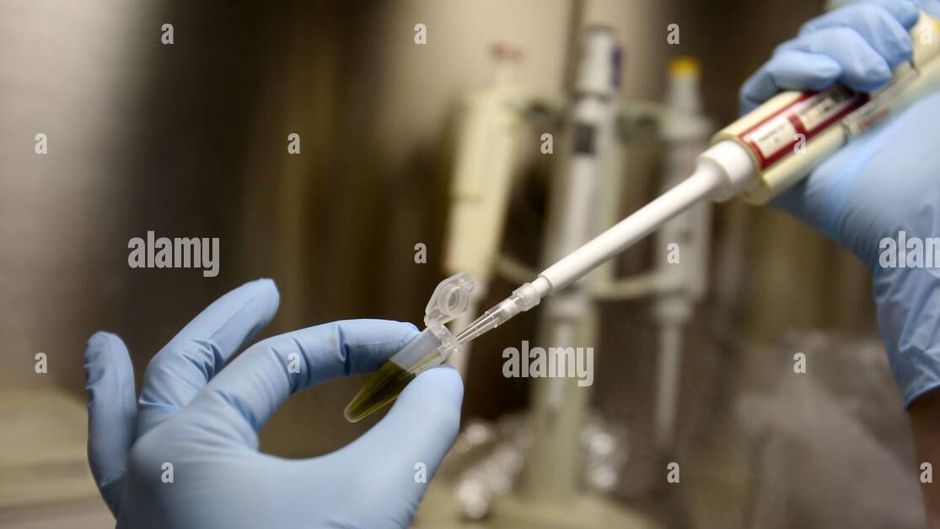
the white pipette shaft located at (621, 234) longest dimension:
11.2 centimeters
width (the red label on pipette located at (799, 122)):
1.5 centimeters
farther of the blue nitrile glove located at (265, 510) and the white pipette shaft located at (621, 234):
The white pipette shaft
